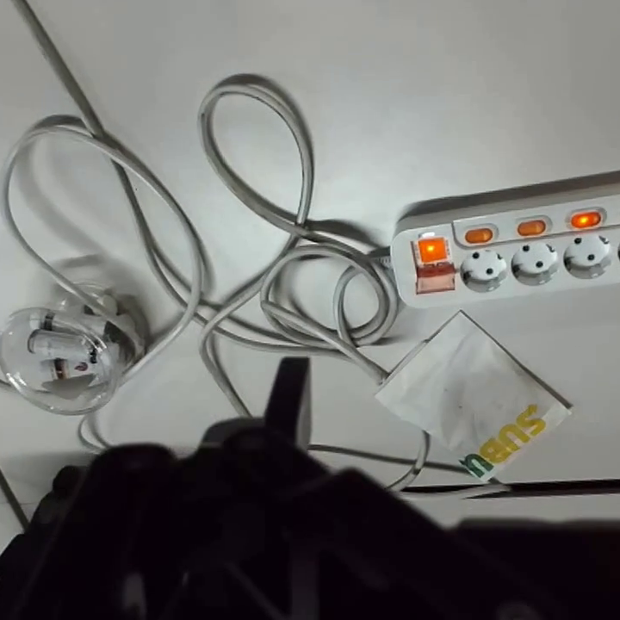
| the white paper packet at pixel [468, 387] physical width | 15 cm. |
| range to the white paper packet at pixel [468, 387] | 63 cm. |
